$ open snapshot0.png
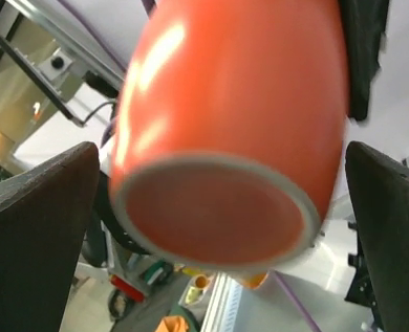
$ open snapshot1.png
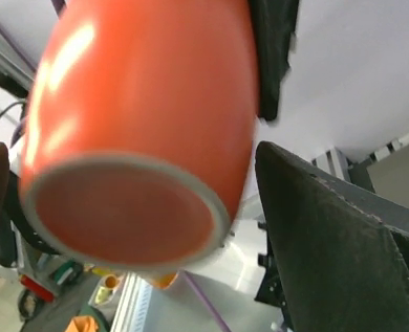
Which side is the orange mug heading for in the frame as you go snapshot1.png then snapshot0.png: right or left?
right
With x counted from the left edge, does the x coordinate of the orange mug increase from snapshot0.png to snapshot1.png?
no
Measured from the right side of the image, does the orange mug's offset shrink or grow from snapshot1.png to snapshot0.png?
shrink
